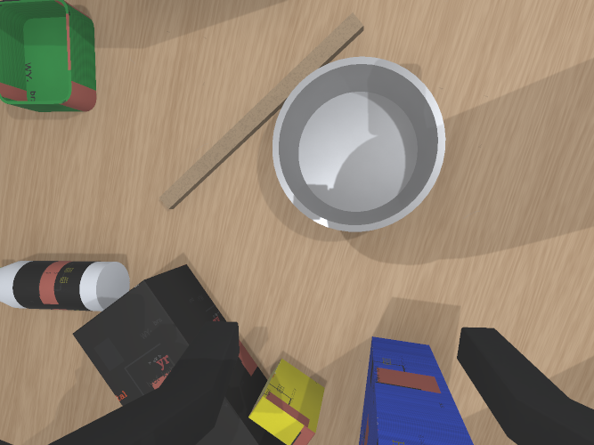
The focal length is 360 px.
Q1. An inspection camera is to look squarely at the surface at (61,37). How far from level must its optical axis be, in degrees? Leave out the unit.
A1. 90

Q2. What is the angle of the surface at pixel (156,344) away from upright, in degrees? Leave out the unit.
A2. 90

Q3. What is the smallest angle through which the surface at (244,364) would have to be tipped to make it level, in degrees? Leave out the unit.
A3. 90

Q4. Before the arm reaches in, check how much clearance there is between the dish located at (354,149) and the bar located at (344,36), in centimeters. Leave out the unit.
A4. 1.4

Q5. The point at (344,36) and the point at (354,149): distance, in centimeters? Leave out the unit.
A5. 8.3

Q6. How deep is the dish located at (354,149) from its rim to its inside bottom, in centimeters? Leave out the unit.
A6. 3.4

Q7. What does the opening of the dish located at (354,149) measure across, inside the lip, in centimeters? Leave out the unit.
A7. 10.9

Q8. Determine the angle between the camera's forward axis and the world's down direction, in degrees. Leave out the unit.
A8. 11

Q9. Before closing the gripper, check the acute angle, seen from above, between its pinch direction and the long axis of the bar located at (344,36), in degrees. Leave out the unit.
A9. 41

